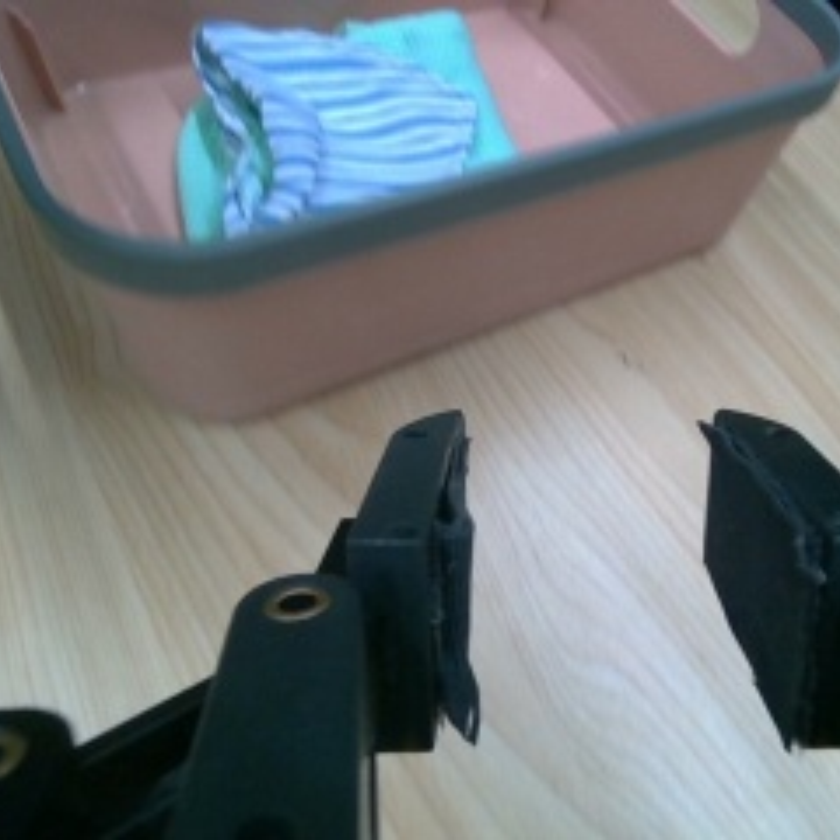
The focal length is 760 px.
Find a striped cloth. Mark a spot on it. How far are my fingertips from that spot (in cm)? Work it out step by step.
Where the fingertips would meet: pixel (583, 464), depth ≈ 11.2 cm
Striped cloth: pixel (348, 127), depth ≈ 29.2 cm
Forward = object depth − fingertip depth = 29.2 − 11.2 = 18.0 cm
Right of the fingertips ≈ -7.6 cm
Down from the fingertips ≈ -11.9 cm
Distance = √(forward² + right² + down²) = √(18.0² + (-7.6)² + (-11.9)²) = 22.9 cm
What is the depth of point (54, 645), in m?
0.204
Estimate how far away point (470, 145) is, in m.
0.307
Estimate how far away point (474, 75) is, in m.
0.319
